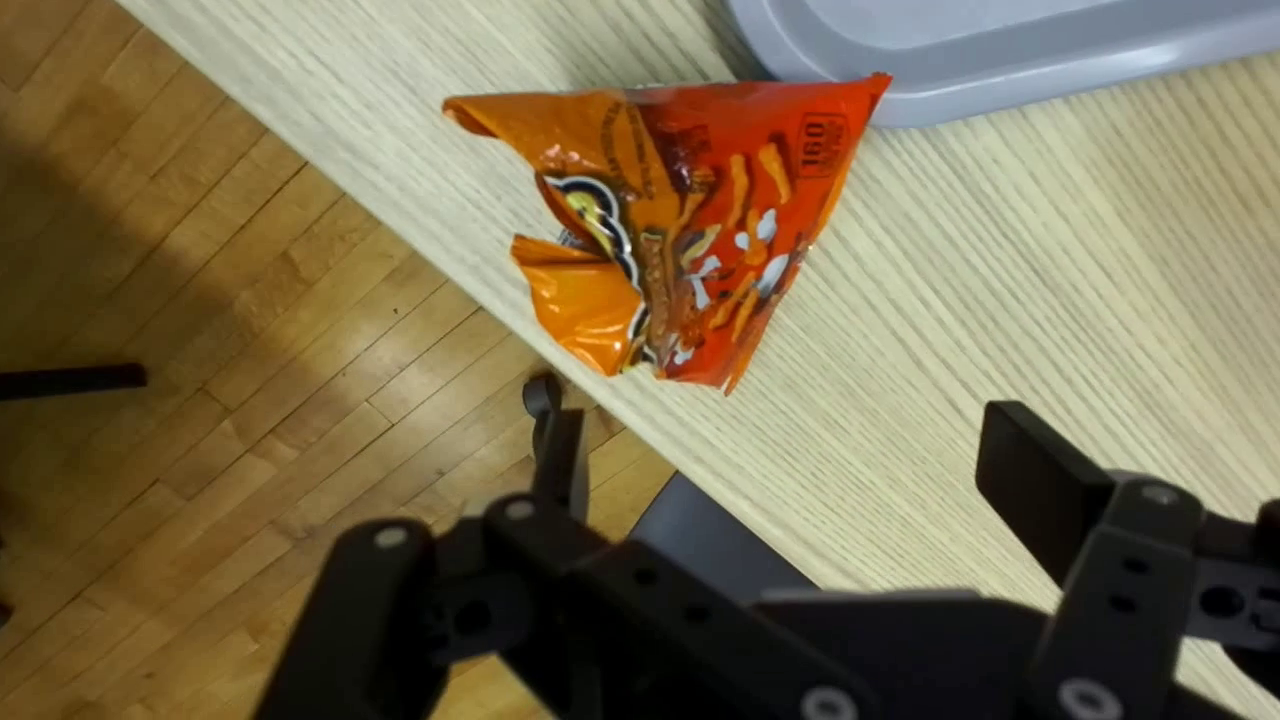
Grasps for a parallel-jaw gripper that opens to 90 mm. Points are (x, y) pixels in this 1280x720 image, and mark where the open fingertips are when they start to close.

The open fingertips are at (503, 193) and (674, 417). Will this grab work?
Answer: Yes

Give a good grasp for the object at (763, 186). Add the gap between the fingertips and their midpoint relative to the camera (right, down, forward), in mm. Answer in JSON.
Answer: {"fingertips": [[631, 378], [672, 71]], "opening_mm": 90, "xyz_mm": [1, -31, 205]}

